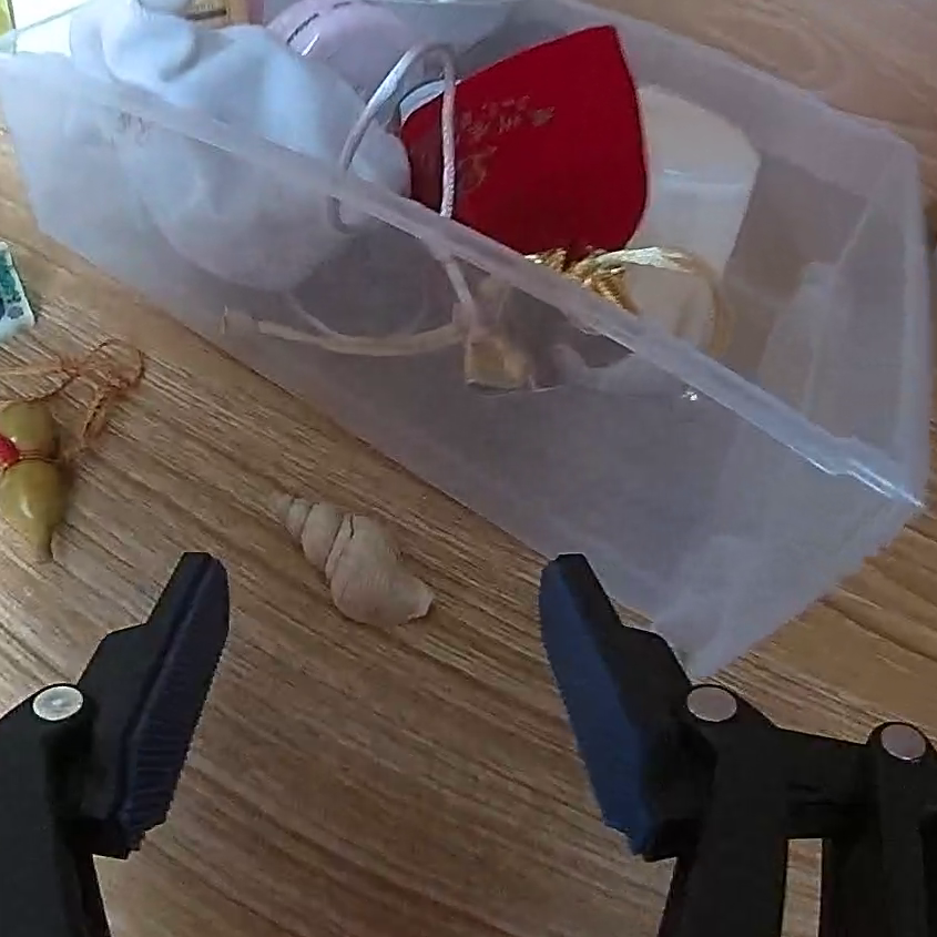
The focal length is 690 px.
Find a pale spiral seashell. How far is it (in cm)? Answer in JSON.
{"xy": [358, 559], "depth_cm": 13.3}
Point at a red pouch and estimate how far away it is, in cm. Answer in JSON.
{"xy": [536, 143], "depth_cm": 13.1}
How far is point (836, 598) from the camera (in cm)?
14.1
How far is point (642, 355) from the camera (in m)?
0.09
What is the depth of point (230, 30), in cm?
13.3
